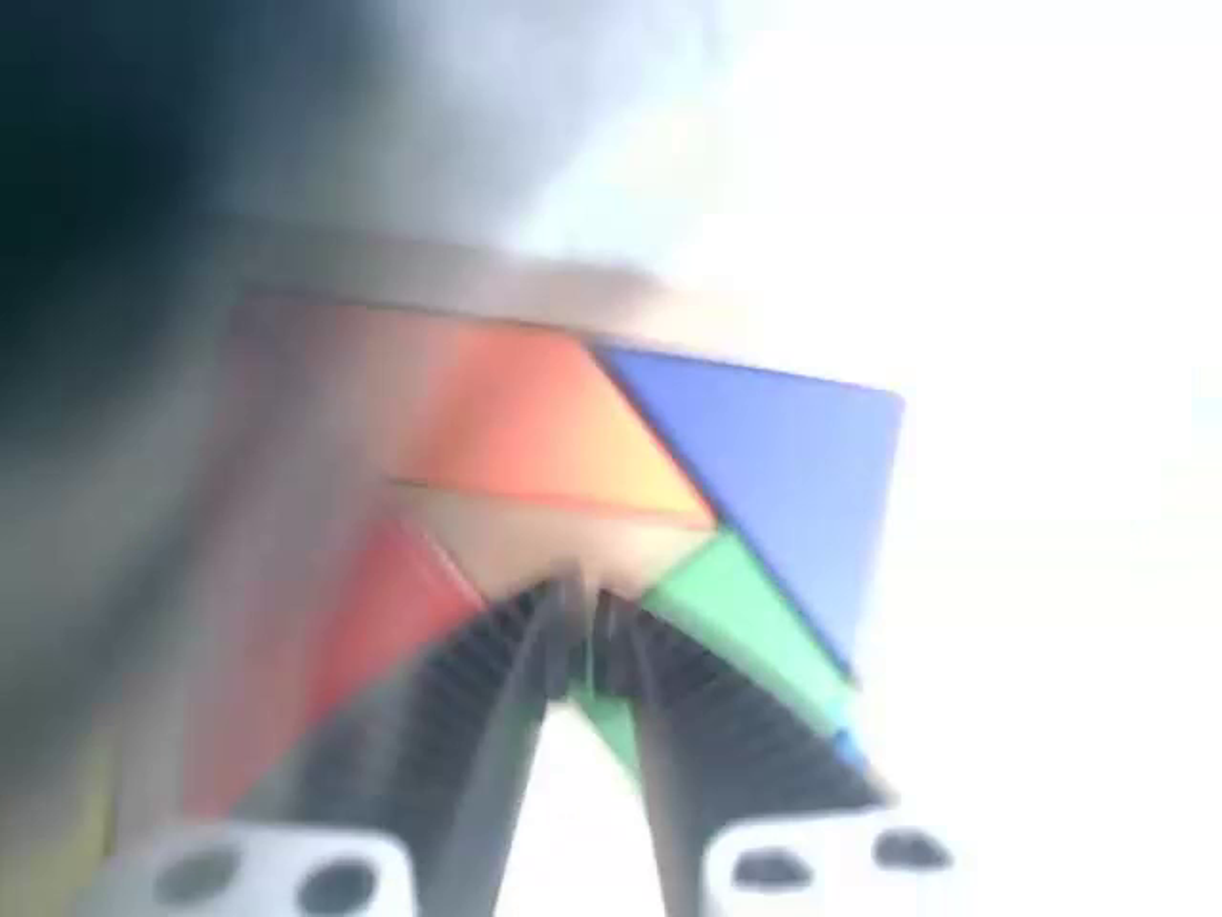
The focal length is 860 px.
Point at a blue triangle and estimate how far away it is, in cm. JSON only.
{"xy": [791, 453], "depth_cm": 13.8}
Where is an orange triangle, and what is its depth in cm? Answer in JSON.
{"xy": [499, 409], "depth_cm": 14.0}
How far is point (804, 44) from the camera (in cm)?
13.3
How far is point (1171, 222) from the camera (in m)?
0.136
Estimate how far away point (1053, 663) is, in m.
0.142
